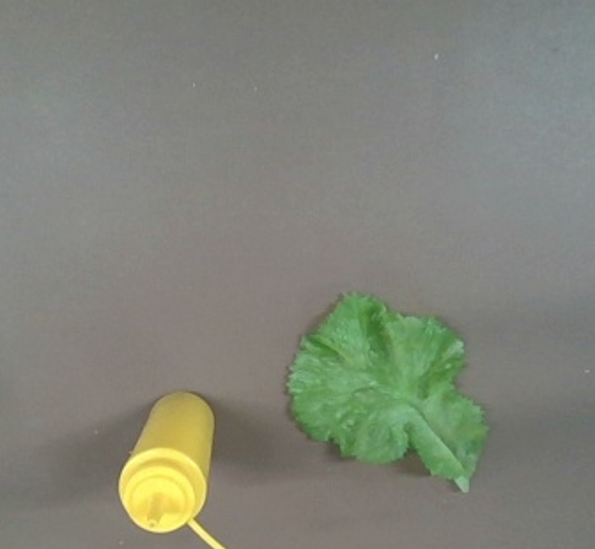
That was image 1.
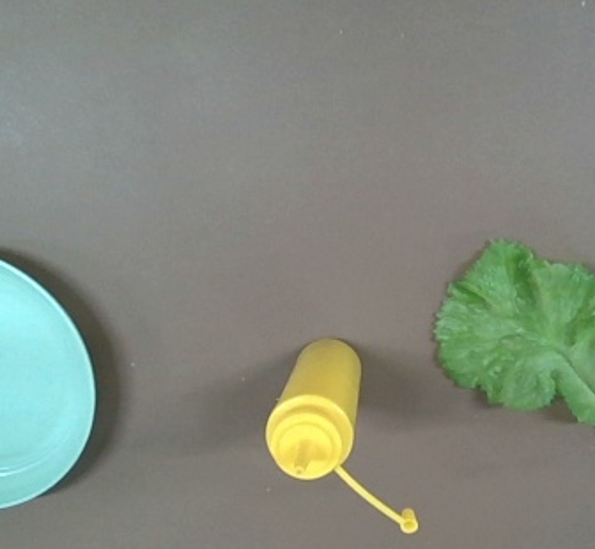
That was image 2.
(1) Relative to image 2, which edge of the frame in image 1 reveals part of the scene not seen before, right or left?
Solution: right
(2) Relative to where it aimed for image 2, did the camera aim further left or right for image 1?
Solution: right
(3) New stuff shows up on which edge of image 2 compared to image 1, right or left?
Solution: left
